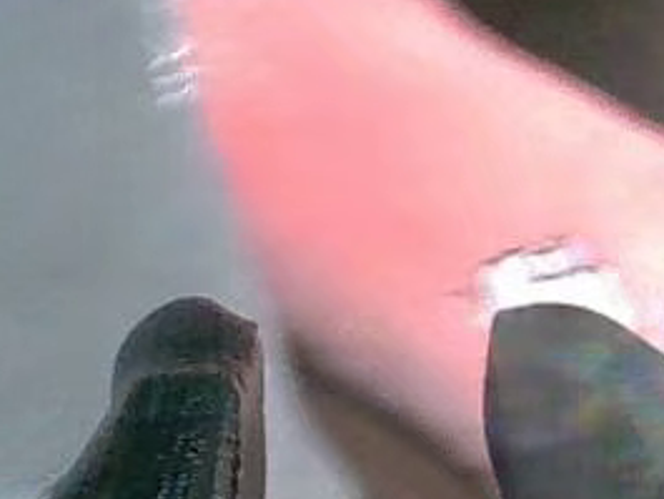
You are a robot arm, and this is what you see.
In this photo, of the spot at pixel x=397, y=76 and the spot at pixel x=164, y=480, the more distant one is the spot at pixel x=397, y=76.
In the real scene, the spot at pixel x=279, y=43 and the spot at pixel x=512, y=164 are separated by 15.0 cm, point to point.
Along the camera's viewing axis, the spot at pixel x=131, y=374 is 8.1 cm out.
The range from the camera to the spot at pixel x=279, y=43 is 58.7 cm.
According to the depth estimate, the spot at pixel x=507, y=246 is 54.4 cm from the camera.
